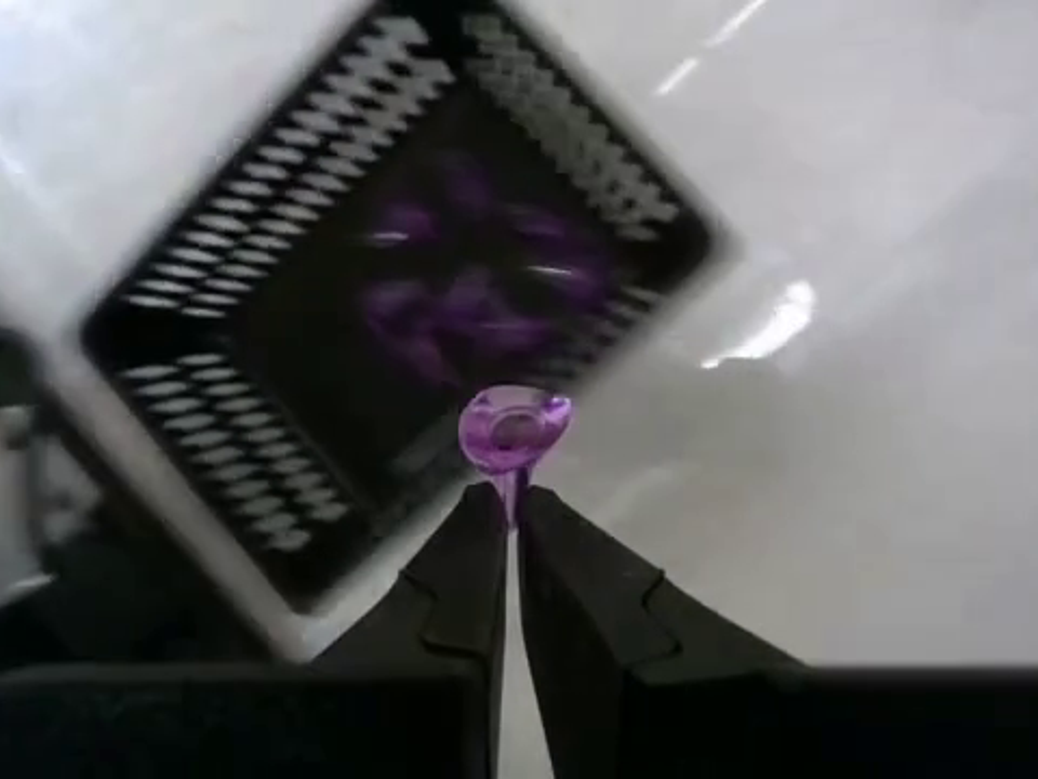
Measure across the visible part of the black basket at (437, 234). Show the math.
True size ~ 15.6 cm
Opposite edges: (182, 470), (581, 92)
Size in the image = sqrt((581 - 182)**2 + (470 - 92)**2) = 550 px
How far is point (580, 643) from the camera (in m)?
0.071
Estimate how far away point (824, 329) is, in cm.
21.7
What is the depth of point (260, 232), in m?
0.232
